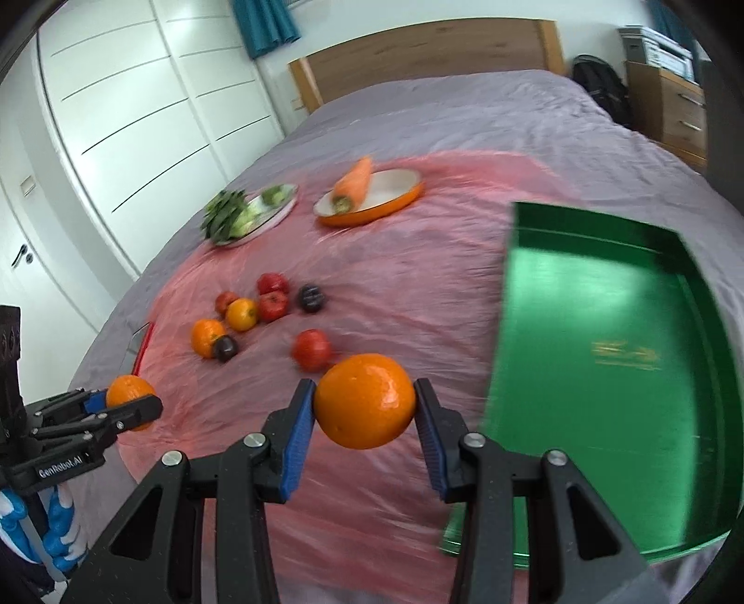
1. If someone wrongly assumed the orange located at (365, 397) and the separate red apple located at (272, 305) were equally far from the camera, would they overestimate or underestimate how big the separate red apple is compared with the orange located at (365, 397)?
underestimate
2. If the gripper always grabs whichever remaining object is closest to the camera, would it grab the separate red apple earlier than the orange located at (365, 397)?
no
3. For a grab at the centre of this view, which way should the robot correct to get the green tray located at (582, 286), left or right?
right
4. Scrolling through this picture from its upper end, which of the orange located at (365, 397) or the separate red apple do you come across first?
the separate red apple
